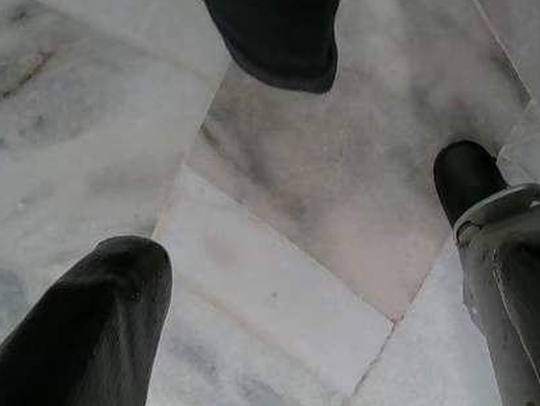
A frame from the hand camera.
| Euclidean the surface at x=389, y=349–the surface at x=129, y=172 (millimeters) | 370 |
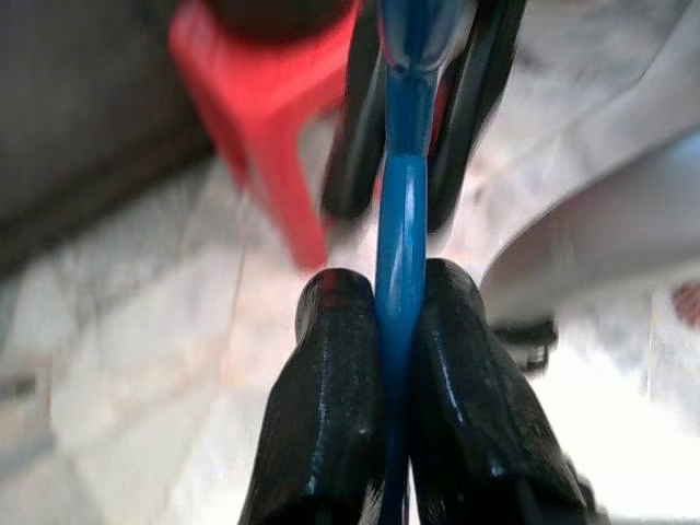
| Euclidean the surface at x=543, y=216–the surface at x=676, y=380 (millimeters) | 643 |
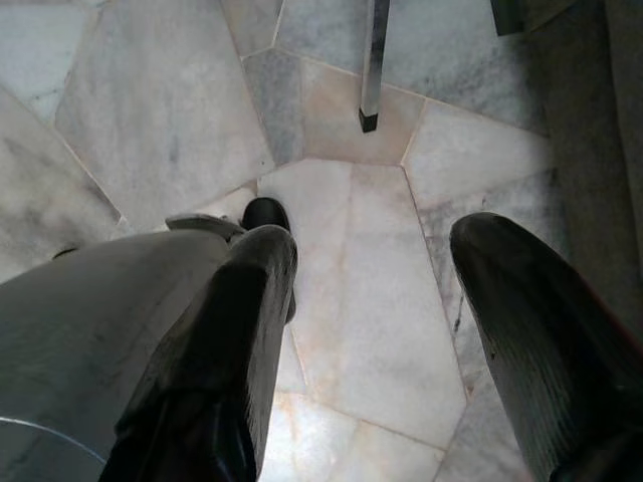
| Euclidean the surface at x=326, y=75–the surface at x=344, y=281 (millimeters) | 316 |
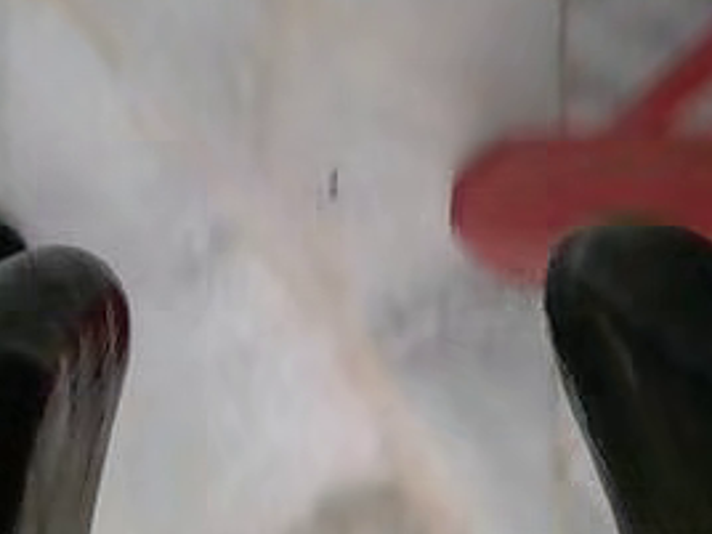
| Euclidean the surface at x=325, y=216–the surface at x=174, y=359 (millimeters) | 120 |
